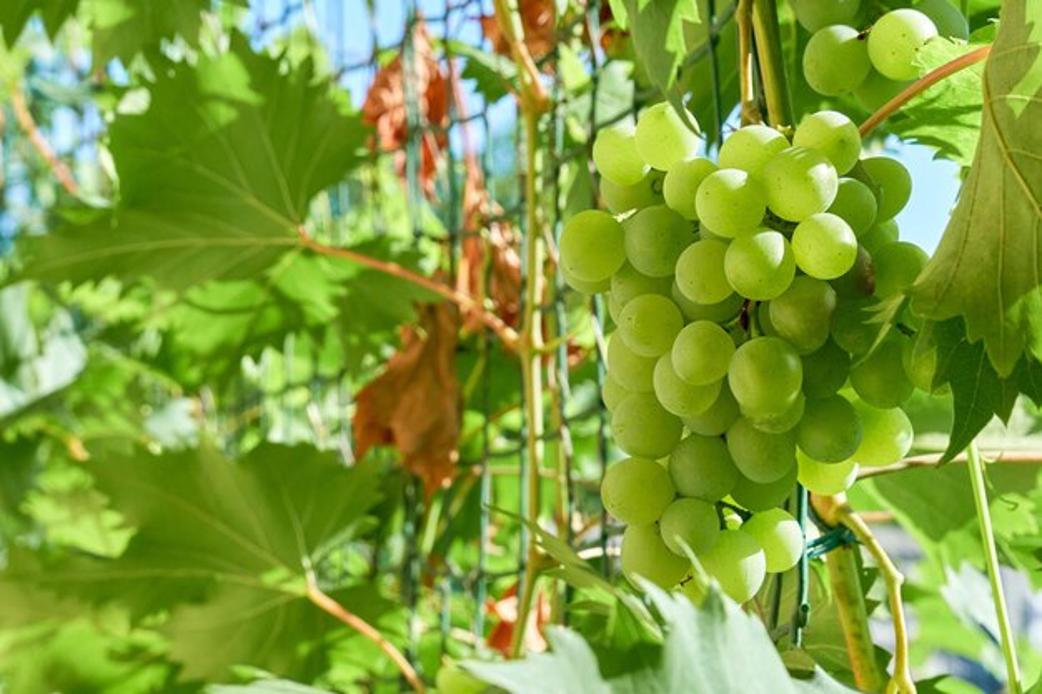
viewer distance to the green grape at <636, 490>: 0.415 metres
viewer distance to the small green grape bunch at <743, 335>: 0.419 metres
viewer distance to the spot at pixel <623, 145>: 0.429 metres
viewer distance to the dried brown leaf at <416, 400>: 0.714 metres
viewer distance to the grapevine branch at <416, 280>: 0.689 metres
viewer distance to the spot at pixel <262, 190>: 0.697 metres
